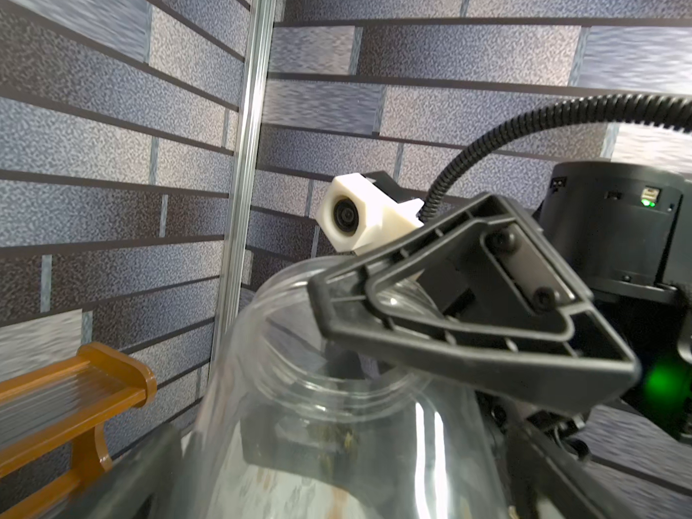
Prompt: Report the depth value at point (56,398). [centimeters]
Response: The depth is 30.6cm.

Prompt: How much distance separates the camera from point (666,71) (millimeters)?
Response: Roughly 464mm.

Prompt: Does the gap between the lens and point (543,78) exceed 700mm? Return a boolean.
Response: false

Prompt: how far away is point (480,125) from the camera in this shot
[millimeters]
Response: That's 553mm.

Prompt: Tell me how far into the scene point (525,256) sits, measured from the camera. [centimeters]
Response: Roughly 10.8cm.

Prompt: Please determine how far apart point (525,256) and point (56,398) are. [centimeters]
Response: Somewhere around 40.0cm.

